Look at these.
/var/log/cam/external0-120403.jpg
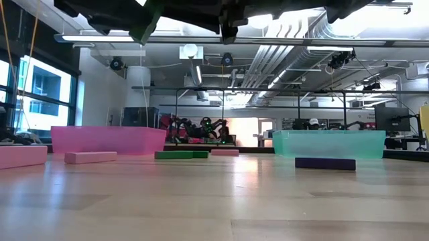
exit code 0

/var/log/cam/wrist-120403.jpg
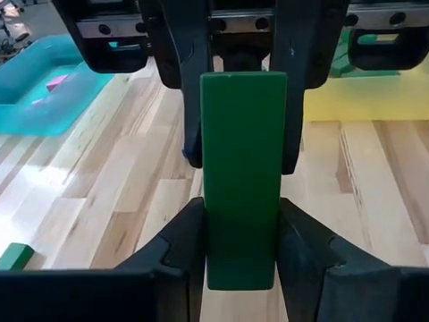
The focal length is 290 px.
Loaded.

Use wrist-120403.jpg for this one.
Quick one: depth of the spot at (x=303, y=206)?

Approximately 0.298m

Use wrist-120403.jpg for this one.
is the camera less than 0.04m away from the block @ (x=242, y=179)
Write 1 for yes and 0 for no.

0

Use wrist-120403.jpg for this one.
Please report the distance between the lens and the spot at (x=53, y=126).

Approximately 0.453m

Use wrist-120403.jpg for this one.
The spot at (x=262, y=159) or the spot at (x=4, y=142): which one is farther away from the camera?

The spot at (x=4, y=142)

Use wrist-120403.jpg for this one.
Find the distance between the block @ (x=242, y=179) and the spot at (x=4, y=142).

Approximately 0.527m

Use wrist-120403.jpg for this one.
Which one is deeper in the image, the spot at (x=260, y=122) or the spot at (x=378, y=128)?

The spot at (x=378, y=128)

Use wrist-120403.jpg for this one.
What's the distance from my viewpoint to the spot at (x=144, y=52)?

Approximately 0.172m

